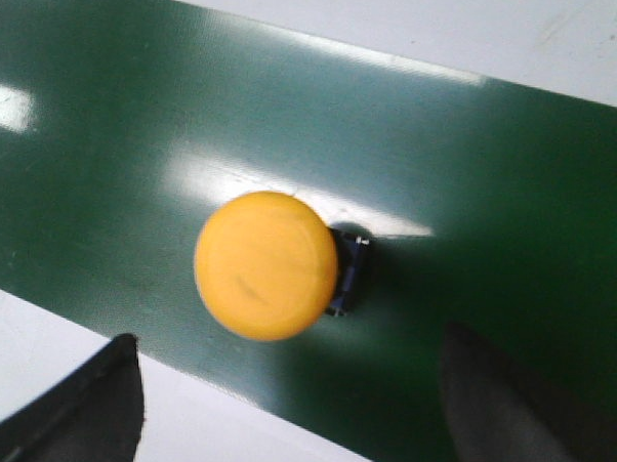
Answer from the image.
The left-right offset of the yellow button with respect to the end effector is 0.3 inches to the left.
The remaining forward travel before the fingers are even with the yellow button is 0.7 inches.
